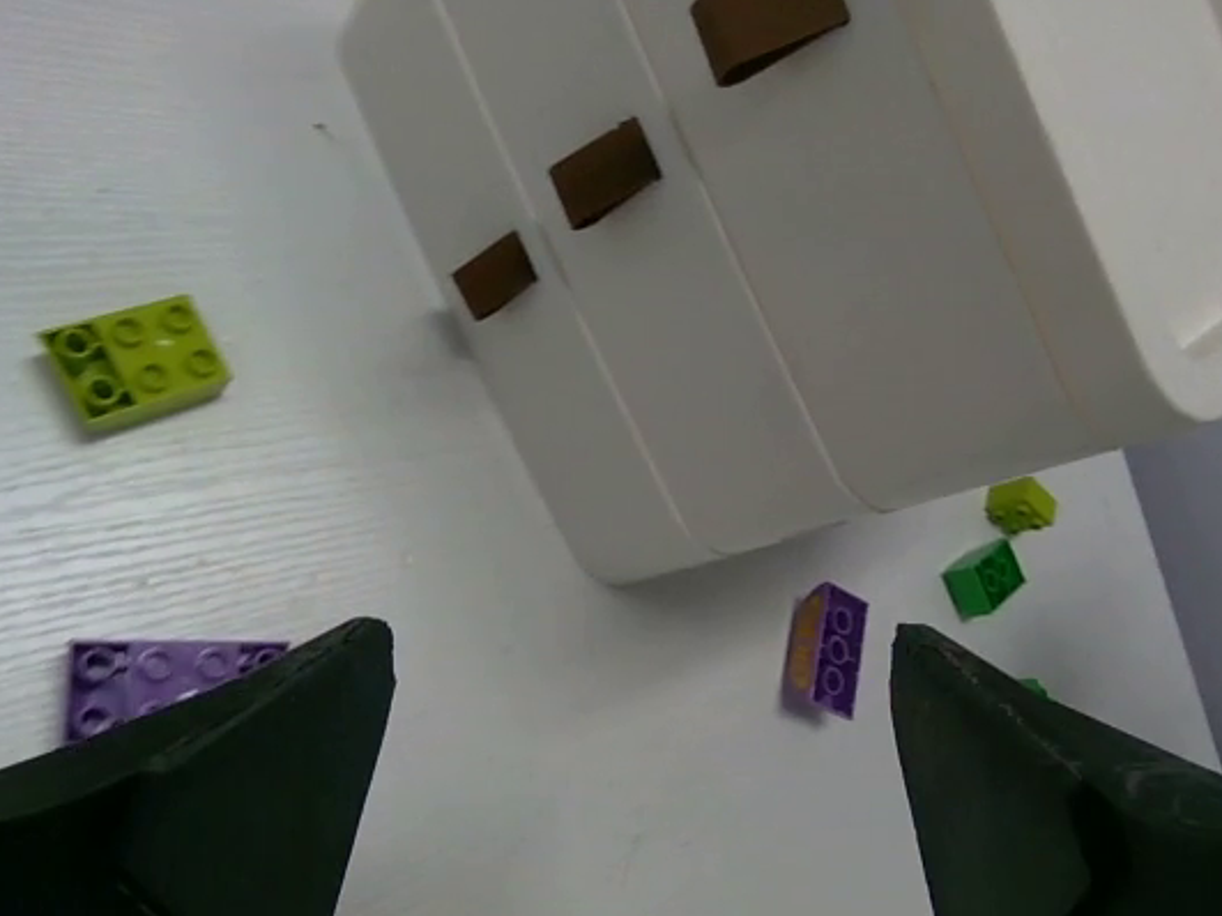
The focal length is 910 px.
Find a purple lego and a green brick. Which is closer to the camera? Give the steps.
Purple lego: pixel (827, 640), depth ≈ 45.3 cm
Green brick: pixel (136, 364), depth ≈ 28.9 cm
Compare the depths: 28.9 < 45.3
Answer: green brick
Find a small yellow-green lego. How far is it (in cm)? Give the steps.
Location: (1020, 507)
Edges: (987, 515), (1054, 498)
Apparent span = √((1054 − 987)² + (515 − 498)²) = 69 px
True span ≈ 4.4 cm
Distance from the camera = focal length × true span / apparent span = 910 × 4.4 / 69 = 58.0 cm
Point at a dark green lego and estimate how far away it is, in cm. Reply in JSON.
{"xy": [986, 576], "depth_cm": 54.2}
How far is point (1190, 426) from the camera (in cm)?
21.4
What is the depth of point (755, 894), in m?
0.42
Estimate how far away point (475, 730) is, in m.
0.35
